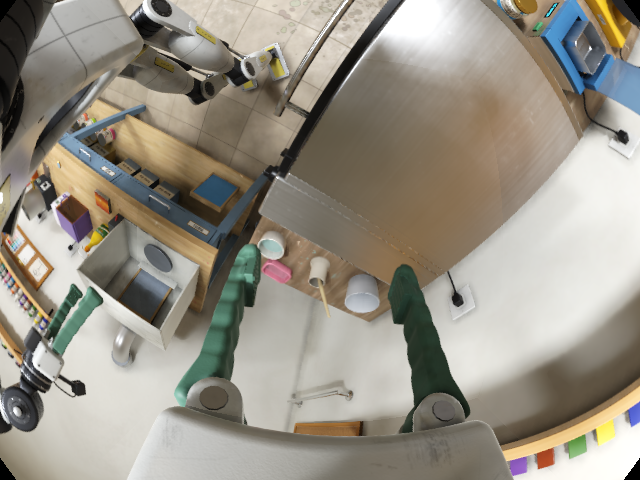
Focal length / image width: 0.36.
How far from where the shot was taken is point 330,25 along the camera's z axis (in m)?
0.184

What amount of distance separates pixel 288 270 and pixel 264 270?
8.9 centimetres

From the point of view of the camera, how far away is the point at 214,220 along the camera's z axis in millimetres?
1573

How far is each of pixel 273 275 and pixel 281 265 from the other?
0.211ft

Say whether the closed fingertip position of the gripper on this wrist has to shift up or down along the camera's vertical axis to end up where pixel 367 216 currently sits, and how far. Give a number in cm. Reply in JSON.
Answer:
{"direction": "up", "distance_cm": 5.9}

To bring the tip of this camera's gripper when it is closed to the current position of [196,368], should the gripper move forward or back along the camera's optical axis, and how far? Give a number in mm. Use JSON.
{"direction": "back", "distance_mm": 108}

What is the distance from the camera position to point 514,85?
0.545 feet

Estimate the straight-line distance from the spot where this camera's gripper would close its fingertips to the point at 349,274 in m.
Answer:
0.623

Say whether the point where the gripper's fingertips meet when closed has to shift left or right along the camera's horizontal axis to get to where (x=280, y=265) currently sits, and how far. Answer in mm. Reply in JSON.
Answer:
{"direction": "left", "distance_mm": 140}

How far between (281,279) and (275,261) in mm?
89

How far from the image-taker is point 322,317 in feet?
4.723

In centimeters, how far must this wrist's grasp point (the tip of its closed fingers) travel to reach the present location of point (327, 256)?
57.1

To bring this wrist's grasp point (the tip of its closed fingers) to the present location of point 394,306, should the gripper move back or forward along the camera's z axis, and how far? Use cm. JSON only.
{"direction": "back", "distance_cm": 2.3}

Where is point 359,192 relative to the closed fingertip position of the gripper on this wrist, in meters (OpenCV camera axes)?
(0.047, -0.089, 0.128)

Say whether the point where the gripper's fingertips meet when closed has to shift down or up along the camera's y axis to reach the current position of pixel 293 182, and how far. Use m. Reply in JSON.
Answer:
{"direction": "up", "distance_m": 0.104}

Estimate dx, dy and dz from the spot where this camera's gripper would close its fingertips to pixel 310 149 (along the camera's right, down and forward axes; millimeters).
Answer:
(-17, -139, 100)

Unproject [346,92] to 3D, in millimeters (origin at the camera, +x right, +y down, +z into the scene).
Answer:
(30, -165, 224)

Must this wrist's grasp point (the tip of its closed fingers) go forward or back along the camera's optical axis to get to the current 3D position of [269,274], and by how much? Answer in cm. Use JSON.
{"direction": "forward", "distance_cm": 63.6}

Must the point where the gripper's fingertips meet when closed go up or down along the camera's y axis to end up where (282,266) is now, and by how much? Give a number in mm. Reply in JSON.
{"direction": "down", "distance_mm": 64}

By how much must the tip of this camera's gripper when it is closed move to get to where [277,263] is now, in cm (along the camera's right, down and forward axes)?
(-14.9, 5.3, 60.3)
